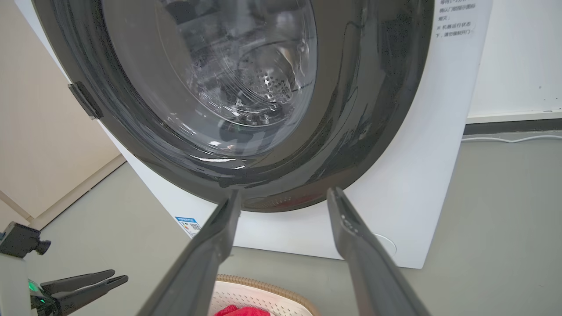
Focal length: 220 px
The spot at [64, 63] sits 298mm from the camera.
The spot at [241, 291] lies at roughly 386mm from the camera.
